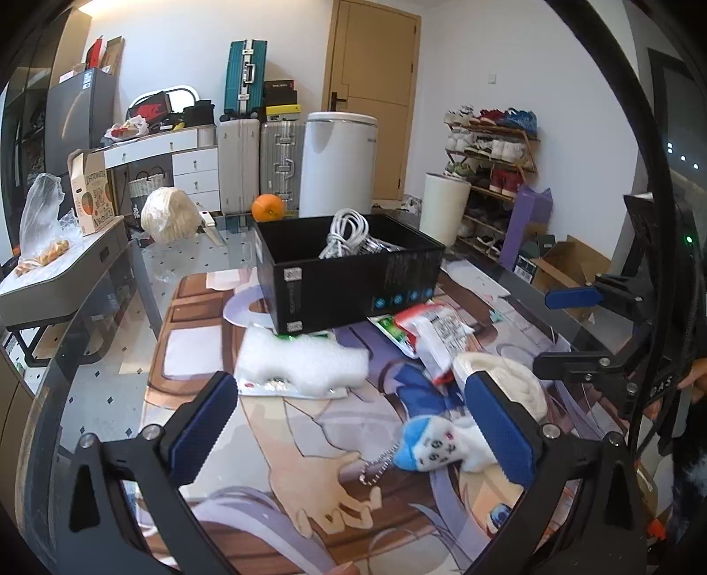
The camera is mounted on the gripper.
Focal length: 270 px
please estimate depth for the spot at pixel (215, 321)
Round it. about 25 cm
Give the depth of the spot at pixel (378, 423) relative to the camera. Round it. about 17 cm
What's the camera's distance to the spot at pixel (238, 223)? Round it. about 51 cm
Estimate depth: the spot at pixel (147, 209). Round it. about 36 cm
Depth estimate for the spot at pixel (165, 328), please. Round it. about 22 cm
Of the spot at pixel (287, 309) and the spot at pixel (493, 294), which sits deeper in the scene? the spot at pixel (493, 294)
Distance between the spot at pixel (165, 328) and the spot at pixel (287, 309) please
Round it. about 13 cm
How far is the spot at pixel (493, 294) from the spot at pixel (378, 423)? Round it. about 26 cm
